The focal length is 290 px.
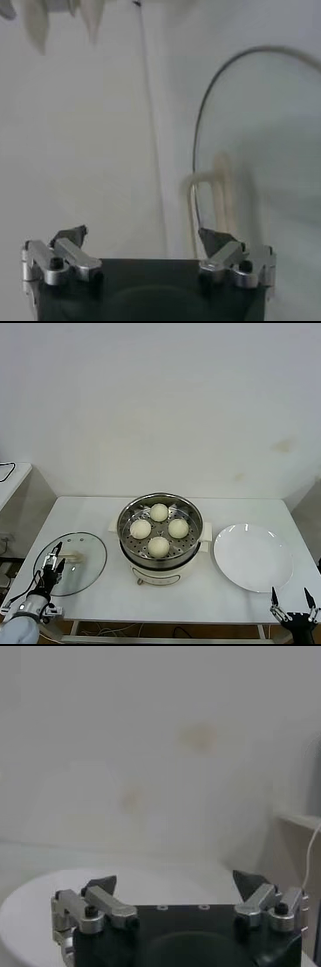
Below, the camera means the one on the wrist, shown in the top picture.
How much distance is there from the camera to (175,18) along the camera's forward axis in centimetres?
42.8

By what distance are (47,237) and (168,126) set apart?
0.35 m

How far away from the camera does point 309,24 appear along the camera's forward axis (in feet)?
0.67

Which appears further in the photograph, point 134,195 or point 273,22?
point 134,195

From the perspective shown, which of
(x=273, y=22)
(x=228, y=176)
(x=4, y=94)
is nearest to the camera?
(x=273, y=22)

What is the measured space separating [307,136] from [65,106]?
1.631 feet

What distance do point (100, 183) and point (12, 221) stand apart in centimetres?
20.6

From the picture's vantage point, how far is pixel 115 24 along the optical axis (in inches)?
24.01

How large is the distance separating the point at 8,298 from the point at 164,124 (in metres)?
0.51

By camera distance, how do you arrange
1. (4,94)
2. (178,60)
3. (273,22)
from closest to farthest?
(273,22), (178,60), (4,94)

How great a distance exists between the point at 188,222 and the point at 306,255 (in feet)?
0.87

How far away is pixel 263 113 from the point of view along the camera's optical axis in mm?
262

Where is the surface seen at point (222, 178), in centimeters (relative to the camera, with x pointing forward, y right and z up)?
(34.8, 7.2, -2.1)

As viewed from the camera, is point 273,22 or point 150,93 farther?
point 150,93

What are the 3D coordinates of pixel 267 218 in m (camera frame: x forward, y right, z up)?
(0.275, 0.097, -0.053)

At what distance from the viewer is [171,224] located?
0.58 m

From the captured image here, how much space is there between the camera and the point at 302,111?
0.22 m

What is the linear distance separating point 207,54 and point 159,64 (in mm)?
192

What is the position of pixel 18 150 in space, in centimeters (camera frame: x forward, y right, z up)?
(58.3, -30.3, 2.1)

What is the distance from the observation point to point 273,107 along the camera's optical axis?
250 mm

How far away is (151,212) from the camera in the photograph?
0.64 meters

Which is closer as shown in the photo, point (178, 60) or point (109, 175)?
point (178, 60)

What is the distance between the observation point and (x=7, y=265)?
0.59m
